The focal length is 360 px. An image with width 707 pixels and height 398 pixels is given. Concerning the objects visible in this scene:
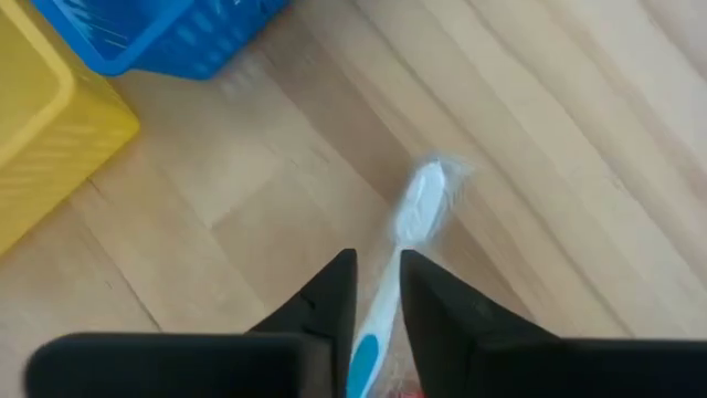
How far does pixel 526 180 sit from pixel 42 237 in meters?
0.230

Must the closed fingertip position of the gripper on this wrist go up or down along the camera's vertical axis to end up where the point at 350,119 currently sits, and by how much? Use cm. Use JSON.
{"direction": "up", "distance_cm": 5.6}

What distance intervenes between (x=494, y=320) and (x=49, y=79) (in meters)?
0.213

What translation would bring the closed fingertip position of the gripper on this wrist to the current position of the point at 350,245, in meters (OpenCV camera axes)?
(-0.010, 0.001, 0.052)

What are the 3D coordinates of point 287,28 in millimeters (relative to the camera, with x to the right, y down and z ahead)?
(-28, -80, 163)

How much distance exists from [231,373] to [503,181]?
0.152 metres

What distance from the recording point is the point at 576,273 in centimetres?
15.9

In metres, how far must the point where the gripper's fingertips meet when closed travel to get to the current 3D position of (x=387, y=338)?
0.062

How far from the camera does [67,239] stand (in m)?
0.170

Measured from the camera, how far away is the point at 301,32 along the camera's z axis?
163 mm

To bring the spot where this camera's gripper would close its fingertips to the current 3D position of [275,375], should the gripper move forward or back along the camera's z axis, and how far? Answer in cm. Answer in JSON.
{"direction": "back", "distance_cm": 7.5}

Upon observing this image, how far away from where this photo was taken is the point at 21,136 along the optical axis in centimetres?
11.4

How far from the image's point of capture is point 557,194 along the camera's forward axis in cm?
16.0

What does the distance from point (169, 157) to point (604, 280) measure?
0.206 meters

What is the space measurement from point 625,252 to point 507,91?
0.292 ft

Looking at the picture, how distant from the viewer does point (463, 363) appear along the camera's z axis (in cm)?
6.1

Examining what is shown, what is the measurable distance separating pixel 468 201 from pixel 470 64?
0.204ft

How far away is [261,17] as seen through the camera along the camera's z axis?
0.492ft

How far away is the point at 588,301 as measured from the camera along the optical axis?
15.8 cm

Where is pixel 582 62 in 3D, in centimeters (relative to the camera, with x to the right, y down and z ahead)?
(10.4, -6.3, 15.9)

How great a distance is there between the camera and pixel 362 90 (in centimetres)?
16.1

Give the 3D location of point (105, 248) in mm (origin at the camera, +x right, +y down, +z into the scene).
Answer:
(-116, 22, 169)
